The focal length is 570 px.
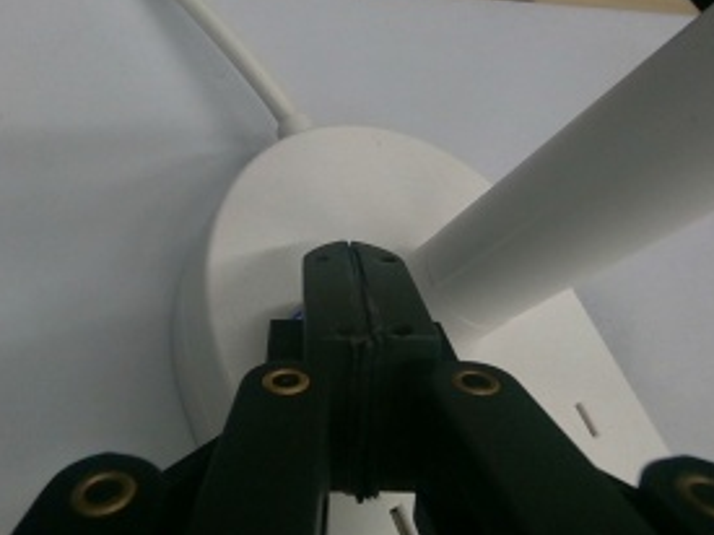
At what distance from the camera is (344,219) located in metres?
0.128

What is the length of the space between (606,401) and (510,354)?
0.029m

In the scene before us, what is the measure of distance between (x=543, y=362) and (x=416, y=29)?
0.509 ft

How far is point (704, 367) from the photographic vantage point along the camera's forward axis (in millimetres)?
223

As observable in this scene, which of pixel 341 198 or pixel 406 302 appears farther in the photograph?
pixel 341 198

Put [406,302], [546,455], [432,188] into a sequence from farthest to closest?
[432,188] > [406,302] > [546,455]

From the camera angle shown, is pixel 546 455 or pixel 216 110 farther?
pixel 216 110

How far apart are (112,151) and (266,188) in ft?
0.164

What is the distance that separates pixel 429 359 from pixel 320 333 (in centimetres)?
1.5

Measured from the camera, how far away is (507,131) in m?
0.232

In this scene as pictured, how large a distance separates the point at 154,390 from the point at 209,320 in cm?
2.9

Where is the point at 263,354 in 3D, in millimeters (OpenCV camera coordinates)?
(-18, 16, 104)

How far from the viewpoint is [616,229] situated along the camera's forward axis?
3.36 inches

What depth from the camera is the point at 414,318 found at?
0.081 metres

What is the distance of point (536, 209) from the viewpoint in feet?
0.296

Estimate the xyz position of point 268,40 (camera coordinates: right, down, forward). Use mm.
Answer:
(-30, -78, 189)

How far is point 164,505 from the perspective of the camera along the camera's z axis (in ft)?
0.179

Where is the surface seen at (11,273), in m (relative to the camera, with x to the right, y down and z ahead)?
(-0.076, 0.002, 0.117)

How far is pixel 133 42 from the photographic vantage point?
6.32 inches

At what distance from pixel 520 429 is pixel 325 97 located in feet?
0.490

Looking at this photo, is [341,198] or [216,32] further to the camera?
[216,32]

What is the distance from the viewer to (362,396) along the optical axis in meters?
0.077

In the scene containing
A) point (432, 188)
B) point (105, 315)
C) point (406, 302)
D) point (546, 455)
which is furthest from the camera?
point (432, 188)
